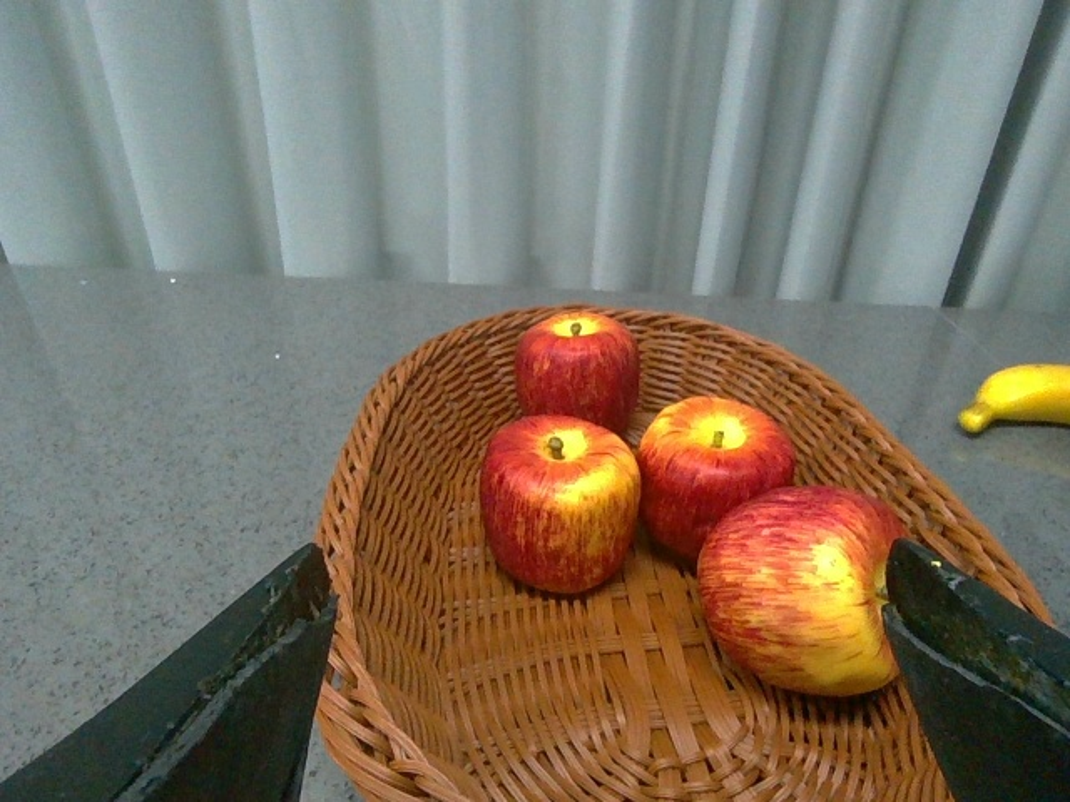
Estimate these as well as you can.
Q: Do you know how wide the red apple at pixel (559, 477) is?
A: 6.4 cm
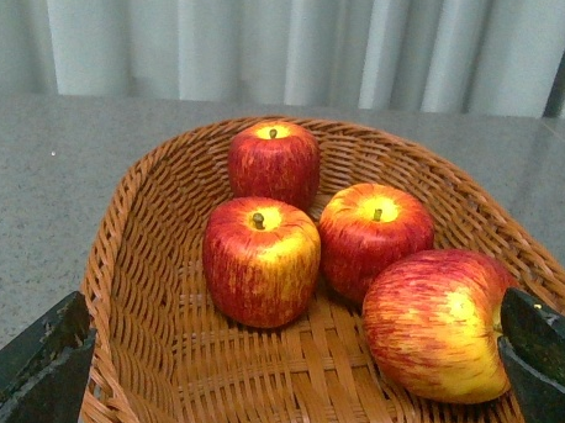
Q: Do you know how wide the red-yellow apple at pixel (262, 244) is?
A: 6.5 cm
